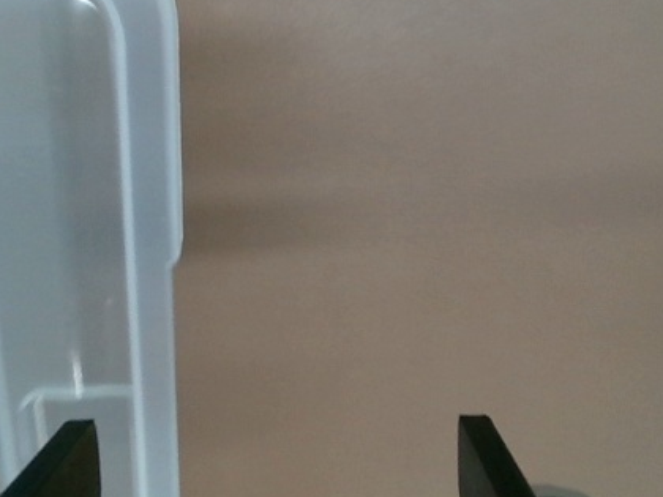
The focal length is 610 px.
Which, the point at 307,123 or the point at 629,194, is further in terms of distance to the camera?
the point at 629,194

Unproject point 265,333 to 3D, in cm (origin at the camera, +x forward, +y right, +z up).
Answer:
(39.6, -4.2, -5.4)

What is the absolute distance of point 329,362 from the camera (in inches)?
16.01

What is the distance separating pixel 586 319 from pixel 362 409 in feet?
0.530

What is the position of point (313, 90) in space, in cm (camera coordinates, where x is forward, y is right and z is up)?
(34.8, -1.1, 9.1)

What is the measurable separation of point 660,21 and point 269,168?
0.247m

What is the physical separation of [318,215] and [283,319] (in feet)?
0.237

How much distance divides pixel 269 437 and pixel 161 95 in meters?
0.302

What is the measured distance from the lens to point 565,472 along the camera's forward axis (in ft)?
1.483

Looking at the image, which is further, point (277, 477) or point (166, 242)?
point (277, 477)

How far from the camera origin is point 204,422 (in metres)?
0.412

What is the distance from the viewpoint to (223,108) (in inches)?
13.64

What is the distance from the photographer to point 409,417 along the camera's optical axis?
0.425 meters

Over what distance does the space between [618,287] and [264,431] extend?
254 mm

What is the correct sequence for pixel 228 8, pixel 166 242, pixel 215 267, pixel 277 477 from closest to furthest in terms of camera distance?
pixel 166 242, pixel 228 8, pixel 215 267, pixel 277 477

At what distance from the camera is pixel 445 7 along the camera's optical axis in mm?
339

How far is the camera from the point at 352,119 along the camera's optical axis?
35.6 centimetres

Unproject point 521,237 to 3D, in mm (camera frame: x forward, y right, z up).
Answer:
(391, 121, 7)

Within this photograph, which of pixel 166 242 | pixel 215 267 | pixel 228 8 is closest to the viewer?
pixel 166 242

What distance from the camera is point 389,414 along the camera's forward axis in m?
0.423

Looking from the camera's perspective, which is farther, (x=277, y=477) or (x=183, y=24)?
(x=277, y=477)

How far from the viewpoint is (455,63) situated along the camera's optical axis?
350 mm

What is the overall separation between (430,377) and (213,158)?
0.203 m
